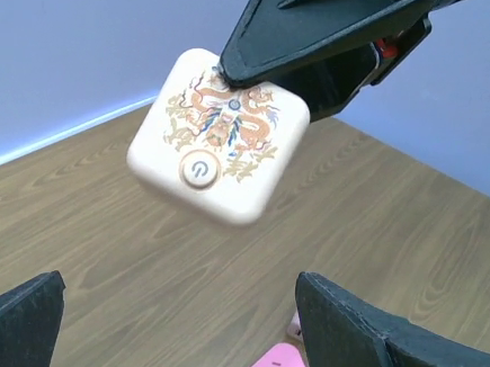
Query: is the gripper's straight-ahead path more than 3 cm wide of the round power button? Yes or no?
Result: No
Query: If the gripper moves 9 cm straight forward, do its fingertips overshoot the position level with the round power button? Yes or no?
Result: Yes
